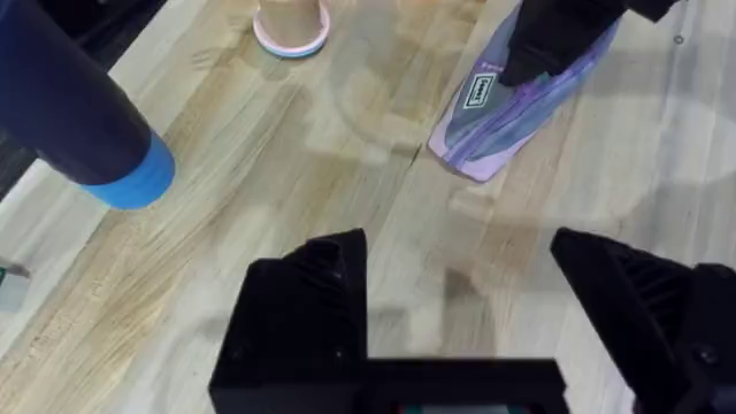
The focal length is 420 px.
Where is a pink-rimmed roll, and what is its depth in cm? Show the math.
Position in the image: (291, 27)
Edges: (253, 29), (329, 29)
Size in pixels = 329 − 253 = 76 px
True size ≈ 7.8 cm
Depth = focal length × true size / size in pixels = 420 × 7.8 / 76 = 43.1 cm
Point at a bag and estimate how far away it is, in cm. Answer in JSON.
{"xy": [514, 102], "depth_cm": 34.0}
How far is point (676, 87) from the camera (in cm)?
47.0
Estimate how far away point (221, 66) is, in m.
0.43
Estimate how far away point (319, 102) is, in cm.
42.9
